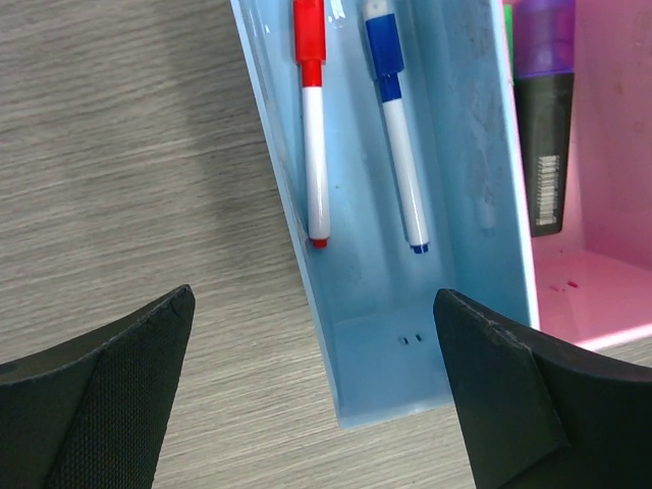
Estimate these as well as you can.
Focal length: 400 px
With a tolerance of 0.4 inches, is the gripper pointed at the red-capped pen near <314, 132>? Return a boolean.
false
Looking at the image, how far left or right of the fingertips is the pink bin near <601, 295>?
From here, 4.5 inches to the right.
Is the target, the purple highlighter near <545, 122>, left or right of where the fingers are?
Should be right.
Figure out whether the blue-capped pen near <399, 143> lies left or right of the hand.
right
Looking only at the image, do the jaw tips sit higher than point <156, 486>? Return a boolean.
True.
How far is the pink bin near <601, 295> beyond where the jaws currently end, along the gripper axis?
0.2 inches or so.
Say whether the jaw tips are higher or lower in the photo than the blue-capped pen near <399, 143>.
The jaw tips are lower in the photo.
